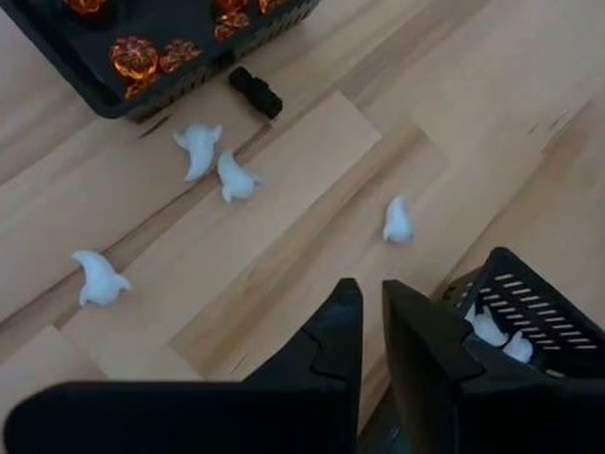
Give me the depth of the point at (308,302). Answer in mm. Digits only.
235

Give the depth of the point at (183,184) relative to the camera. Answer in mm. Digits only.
232

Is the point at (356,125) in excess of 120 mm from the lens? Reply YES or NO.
YES

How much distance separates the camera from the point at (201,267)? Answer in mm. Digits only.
227

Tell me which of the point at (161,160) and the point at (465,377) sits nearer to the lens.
point at (465,377)

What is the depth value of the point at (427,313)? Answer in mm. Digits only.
81

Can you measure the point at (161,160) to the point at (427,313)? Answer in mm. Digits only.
190

